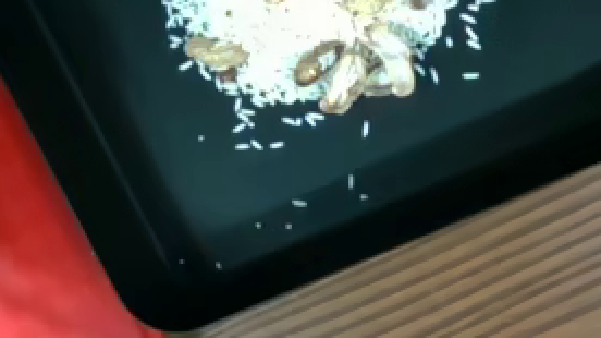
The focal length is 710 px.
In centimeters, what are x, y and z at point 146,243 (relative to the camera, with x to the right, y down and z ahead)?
(-7.1, 3.4, 32.2)

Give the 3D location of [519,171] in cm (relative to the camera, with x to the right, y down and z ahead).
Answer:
(9.1, 0.1, 29.7)

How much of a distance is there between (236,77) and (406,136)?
0.253 ft

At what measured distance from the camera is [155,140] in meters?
0.317

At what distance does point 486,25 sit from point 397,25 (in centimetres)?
3.6

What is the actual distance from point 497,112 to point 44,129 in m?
0.189

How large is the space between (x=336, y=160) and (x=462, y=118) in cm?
5.6

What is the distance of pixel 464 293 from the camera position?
0.319 meters

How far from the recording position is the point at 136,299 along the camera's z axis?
30.1 cm

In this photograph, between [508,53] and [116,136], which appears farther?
[116,136]

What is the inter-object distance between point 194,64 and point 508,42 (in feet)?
0.431

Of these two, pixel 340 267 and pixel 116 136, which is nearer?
pixel 340 267

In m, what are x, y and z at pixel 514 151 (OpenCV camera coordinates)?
(0.090, -0.007, 0.302)

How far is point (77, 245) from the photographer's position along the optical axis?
33.1cm

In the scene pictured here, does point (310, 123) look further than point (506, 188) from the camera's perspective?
Yes

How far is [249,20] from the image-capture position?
30.0 centimetres

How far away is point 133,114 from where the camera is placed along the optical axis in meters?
0.316

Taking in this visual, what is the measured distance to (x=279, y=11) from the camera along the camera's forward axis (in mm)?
297

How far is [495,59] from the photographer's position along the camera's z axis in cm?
29.7

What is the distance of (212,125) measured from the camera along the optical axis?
0.313 m

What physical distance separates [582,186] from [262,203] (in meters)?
0.139
